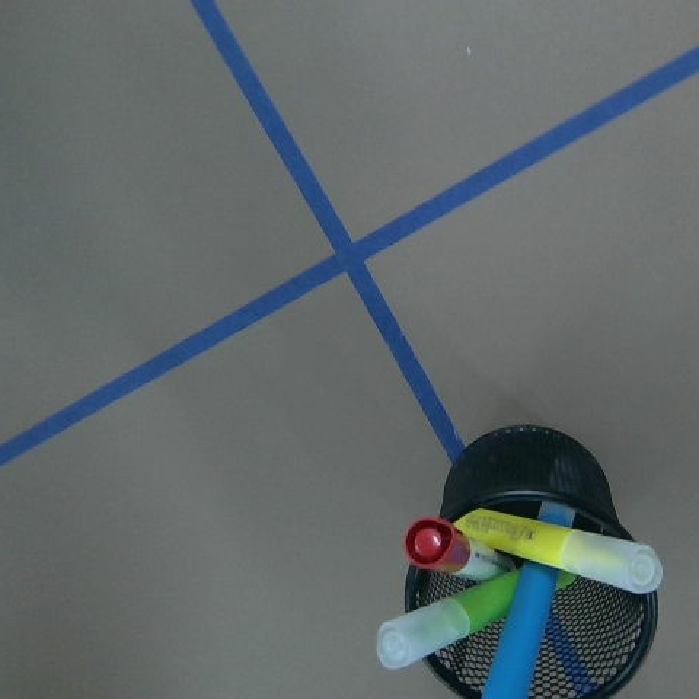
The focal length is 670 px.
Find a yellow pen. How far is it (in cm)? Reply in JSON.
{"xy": [624, 564], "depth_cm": 21.2}
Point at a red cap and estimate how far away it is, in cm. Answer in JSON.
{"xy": [436, 545], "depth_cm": 20.1}
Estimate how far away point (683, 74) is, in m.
0.291
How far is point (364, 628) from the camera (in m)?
0.353
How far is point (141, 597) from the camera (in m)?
0.367
